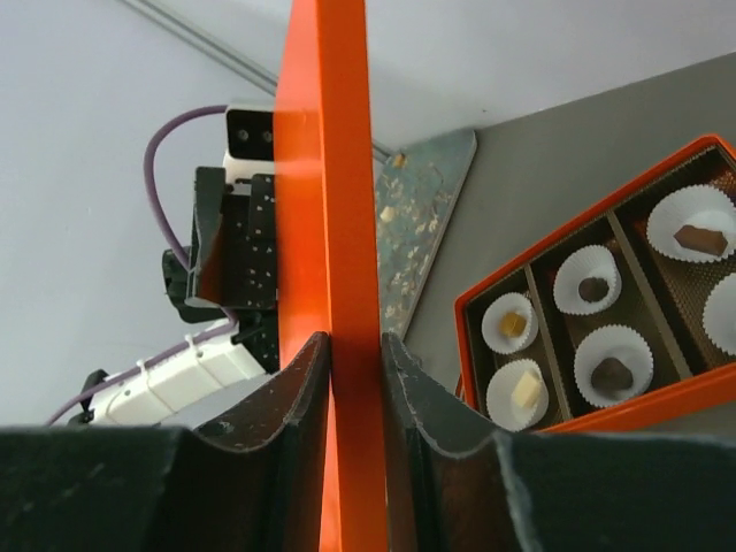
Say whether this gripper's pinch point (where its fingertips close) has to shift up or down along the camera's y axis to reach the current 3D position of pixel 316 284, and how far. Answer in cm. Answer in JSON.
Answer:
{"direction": "up", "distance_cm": 1.8}

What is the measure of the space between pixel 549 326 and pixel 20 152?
33.68 inches

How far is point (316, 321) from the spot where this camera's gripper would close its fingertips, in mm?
18

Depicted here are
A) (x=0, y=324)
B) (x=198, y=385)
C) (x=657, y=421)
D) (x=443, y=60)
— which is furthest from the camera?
(x=0, y=324)

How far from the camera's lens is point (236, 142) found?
337 mm

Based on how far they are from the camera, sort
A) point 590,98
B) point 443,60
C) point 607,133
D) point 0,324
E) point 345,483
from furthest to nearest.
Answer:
point 0,324
point 443,60
point 590,98
point 607,133
point 345,483

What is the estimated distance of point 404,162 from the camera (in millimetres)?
978

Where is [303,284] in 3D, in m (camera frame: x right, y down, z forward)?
(-0.027, 0.002, 0.188)

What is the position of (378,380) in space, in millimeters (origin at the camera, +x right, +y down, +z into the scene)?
(3, 30, 135)

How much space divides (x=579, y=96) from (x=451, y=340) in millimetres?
383

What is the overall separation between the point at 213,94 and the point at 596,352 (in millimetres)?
805

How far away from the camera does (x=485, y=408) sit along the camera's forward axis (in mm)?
496

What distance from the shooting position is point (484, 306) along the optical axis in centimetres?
56.9

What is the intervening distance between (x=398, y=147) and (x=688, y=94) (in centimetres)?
60.3

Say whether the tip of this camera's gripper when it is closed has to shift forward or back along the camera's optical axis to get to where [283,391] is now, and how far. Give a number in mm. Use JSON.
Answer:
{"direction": "back", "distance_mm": 56}

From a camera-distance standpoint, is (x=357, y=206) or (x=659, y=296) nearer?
(x=357, y=206)

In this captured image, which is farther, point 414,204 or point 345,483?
point 414,204

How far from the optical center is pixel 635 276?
40.3 centimetres

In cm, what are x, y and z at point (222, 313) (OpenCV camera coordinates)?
(-13.9, 3.2, 43.0)

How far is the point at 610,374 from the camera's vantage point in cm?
41.1

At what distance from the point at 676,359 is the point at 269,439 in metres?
0.39

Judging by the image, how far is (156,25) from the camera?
814 millimetres

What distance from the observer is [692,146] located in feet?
1.29

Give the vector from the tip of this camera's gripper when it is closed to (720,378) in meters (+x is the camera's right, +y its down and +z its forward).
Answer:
(0.253, 0.050, 0.166)

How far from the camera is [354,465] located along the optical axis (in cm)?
13.3

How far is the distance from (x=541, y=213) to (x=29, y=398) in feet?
2.92

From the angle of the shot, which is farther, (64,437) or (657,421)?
(657,421)
